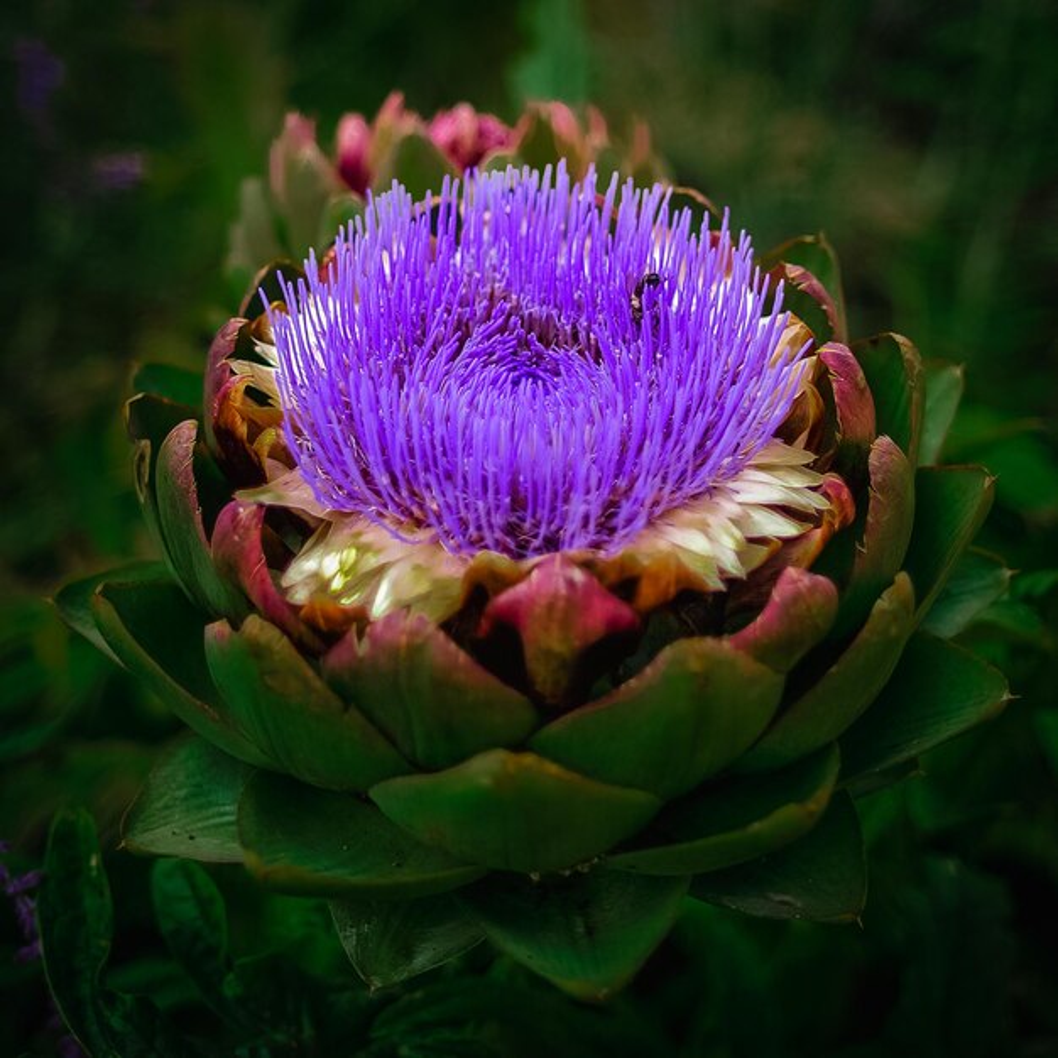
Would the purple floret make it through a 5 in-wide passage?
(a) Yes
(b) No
(a) Yes
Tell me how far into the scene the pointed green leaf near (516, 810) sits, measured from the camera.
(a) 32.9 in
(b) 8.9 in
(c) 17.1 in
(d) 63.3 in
(b) 8.9 in
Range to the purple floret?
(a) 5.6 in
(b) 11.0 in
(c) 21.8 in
(b) 11.0 in
